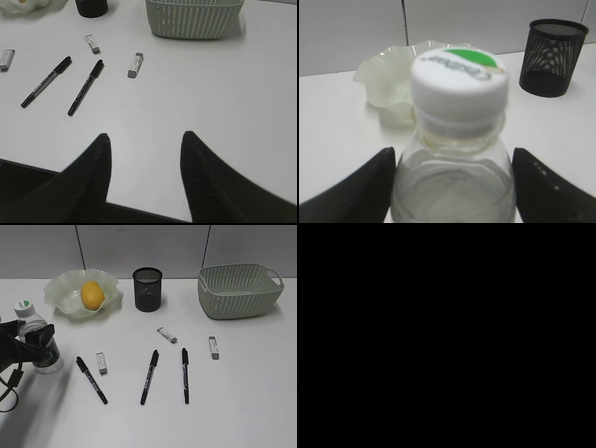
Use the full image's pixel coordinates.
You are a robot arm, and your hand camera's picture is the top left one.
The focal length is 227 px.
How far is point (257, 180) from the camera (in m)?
0.337
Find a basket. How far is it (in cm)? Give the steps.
Pixel: (194, 18)
Edge pixels: (148, 19), (233, 19)
Span in the image = 233 − 148 = 85 px
Actual span ≈ 17.9 cm
Distance from the camera = focal length × actual span / span in the image = 227 × 17.9 / 85 = 47.8 cm
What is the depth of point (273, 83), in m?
0.447
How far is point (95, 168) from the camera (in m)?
0.088
